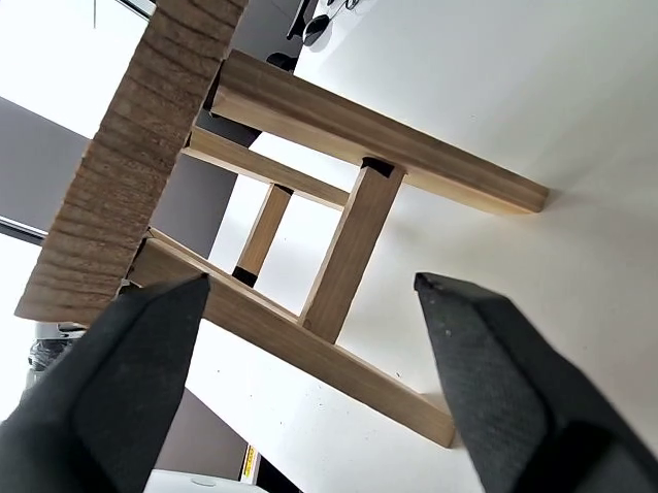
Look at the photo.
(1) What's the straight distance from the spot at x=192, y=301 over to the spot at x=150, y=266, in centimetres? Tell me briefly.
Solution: Roughly 5.2 centimeters.
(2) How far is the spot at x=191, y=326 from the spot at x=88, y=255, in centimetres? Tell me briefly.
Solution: About 6.1 centimeters apart.
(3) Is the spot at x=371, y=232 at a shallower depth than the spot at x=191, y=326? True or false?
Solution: False
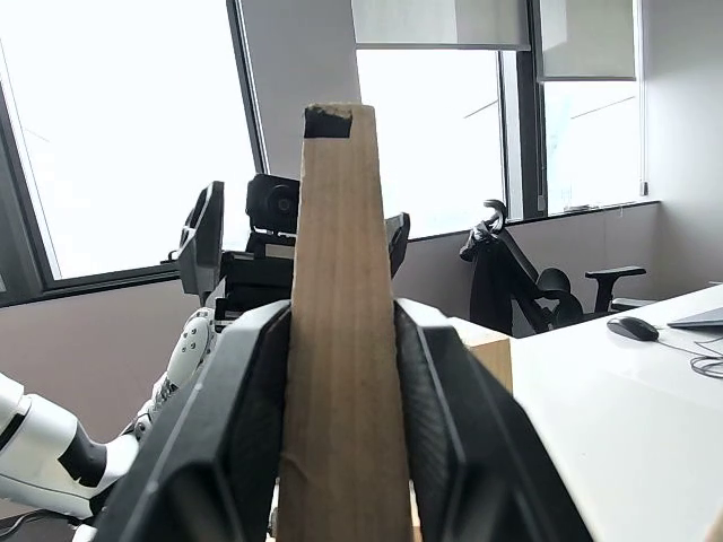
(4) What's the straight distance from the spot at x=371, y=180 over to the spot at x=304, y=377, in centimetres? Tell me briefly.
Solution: Roughly 7.1 centimeters.
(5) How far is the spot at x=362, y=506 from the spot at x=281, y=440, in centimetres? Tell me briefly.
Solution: About 2.2 centimeters apart.
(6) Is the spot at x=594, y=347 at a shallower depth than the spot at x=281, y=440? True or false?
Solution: False
